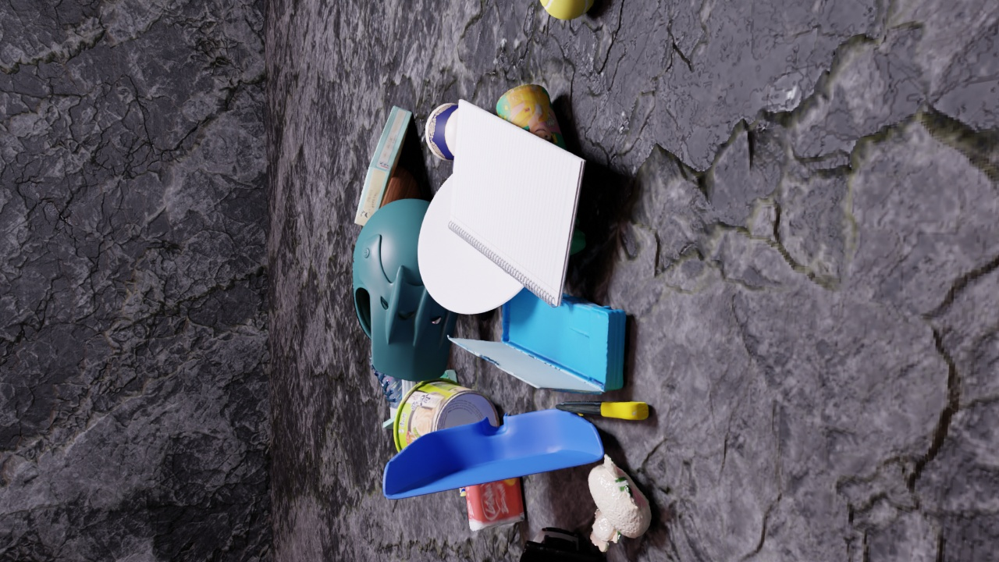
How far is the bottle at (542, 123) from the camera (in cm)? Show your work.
Endpoints: (503, 93), (584, 247)
Real size ≈ 20.9 cm
Size in the image = sqrt((584 - 503)^2 + (247 - 93)^2) = 174 px
Focal length ≈ 720 px
Distance = focal length * real size / size in the image = 720 * 20.9 / 174 = 86.5 cm
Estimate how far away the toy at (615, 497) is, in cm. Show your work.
Endpoints: (603, 457), (607, 549)
Real size ≈ 9.9 cm
Size in the image = sqrt((607 - 603)^2 + (549 - 457)^2) = 92 px
Distance = focal length * real size / size in the image = 720 * 9.9 / 92 = 77.5 cm
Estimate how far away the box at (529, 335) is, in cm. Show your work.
Endpoints: (450, 338), (624, 361)
Real size ≈ 21.0 cm
Size in the image = sqrt((624 - 450)^2 + (361 - 338)^2) = 176 px
Distance = focal length * real size / size in the image = 720 * 21.0 / 176 = 85.9 cm
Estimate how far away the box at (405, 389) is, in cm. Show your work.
Endpoints: (381, 424), (457, 374)
Real size ≈ 15.7 cm
Size in the image = sqrt((457 - 381)^2 + (424 - 374)^2) = 91 px
Distance = focal length * real size / size in the image = 720 * 15.7 / 91 = 124.2 cm
